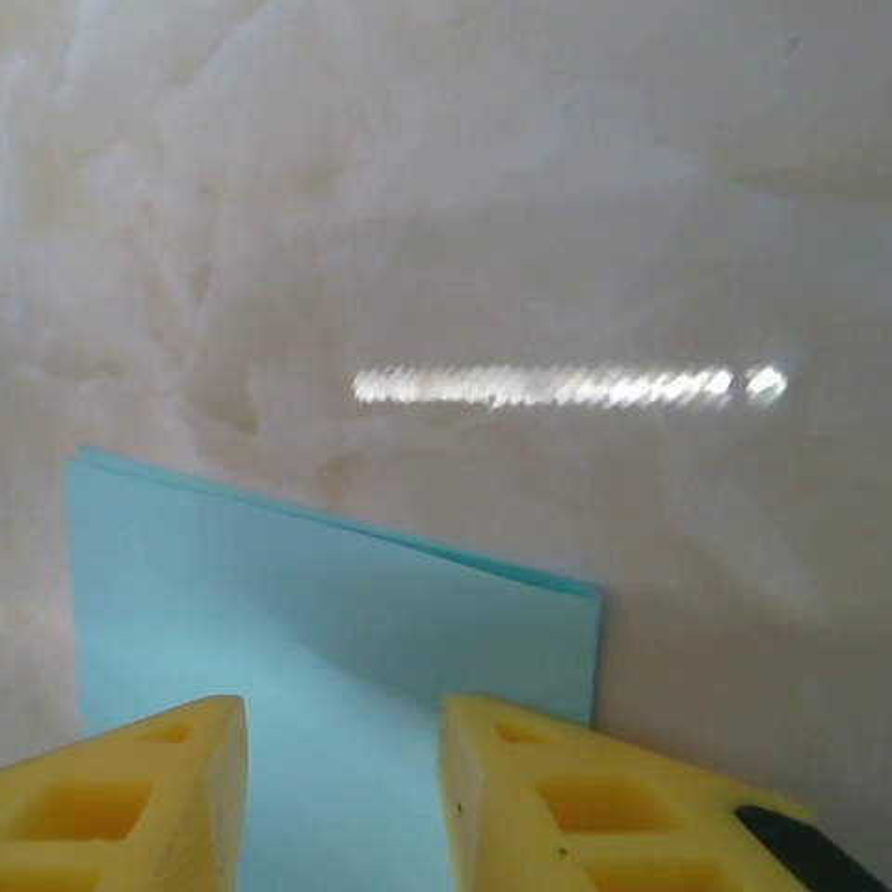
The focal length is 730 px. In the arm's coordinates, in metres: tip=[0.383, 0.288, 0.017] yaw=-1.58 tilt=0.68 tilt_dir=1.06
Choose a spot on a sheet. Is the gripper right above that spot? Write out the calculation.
Sheet: at (324, 651)
Spot straight below the gripper: (379, 706)
Offset right in the picture ≈ -0.009 m
Offset up in the picture ≈ 0.006 m
Picture right, in the arm's axes = (cos(yaw), sin(yaw)) = (cos(-1.58), sin(-1.58)) = (-0.009, -1.000)
Picture up, in the arm's axes = (-sin(yaw), cos(yaw)) = (1.000, -0.009)
Move = offset right × picture right + offset up × picture up = -0.009 × (-0.009, -1.000) + 0.006 × (1.000, -0.009) = (0.006, 0.009) m
Goal = tip + move = (0.383, 0.288) + (0.006, 0.009) = (0.389, 0.297) m
Distance to move = √(0.006² + 0.009²) = 0.011 m
Lined up (within 0.02 m)? 0.011 < 0.02, so yes
